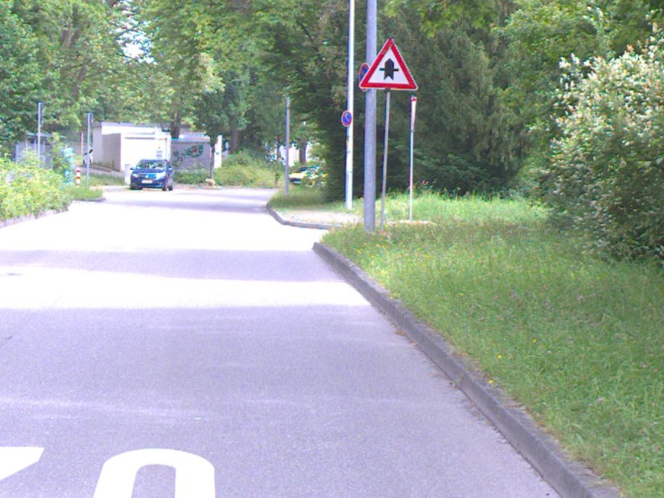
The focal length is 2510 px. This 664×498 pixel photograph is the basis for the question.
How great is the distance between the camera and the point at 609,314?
56.3ft

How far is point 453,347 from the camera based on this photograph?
1739 cm

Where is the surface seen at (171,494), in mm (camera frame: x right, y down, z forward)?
(-685, 1040, 10734)

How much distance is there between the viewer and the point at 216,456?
39.0 feet

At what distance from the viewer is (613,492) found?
10.1 m

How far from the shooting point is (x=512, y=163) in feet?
230

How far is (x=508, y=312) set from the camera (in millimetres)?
17597

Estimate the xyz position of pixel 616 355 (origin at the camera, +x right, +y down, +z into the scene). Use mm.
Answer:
(1573, 581, 13959)

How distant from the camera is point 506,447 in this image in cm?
1250

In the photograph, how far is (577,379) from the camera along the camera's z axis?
43.1ft

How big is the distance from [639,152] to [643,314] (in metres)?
6.62

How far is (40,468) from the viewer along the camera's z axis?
37.5ft

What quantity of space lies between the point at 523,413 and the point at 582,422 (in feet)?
4.01

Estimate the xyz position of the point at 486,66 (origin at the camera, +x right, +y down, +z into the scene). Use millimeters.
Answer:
(4227, -4948, 68651)
